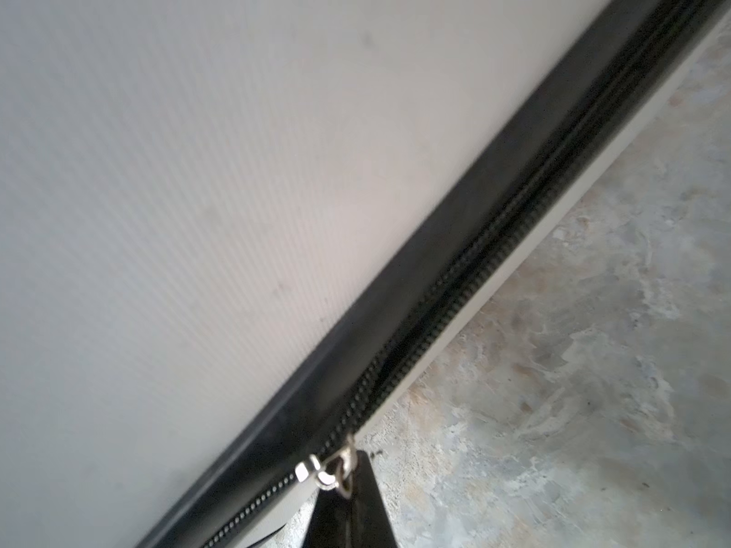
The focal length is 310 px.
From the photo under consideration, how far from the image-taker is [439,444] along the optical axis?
168 millimetres

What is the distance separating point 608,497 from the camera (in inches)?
5.53

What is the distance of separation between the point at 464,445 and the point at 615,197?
14.7 cm

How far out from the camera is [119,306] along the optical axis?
0.040 metres

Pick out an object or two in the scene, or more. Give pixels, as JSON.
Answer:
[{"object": "black zipper band", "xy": [488, 252]}]

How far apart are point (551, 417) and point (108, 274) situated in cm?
18.4

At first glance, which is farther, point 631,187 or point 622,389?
point 631,187

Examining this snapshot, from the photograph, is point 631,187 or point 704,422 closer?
point 704,422

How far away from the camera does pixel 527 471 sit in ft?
0.500

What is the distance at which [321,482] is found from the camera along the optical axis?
6.9 cm

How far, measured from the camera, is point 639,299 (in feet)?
0.526

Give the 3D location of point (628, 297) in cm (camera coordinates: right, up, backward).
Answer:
(12.7, -1.2, -16.2)

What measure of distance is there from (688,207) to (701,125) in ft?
0.138

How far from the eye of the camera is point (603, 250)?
0.172 meters

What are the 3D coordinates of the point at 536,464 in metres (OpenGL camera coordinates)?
(0.083, -0.087, -0.152)

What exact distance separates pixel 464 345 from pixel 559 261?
6.6cm

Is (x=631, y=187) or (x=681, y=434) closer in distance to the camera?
(x=681, y=434)

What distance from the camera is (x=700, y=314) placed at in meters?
0.151
